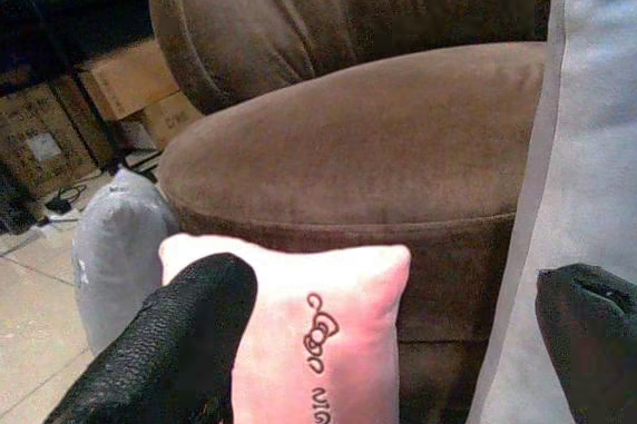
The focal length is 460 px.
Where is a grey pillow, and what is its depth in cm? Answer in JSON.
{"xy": [127, 219], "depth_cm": 52.8}
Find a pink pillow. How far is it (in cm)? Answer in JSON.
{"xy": [315, 371], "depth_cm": 35.9}
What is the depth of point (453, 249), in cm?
38.4
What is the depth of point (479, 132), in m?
0.399
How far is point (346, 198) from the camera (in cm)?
40.9
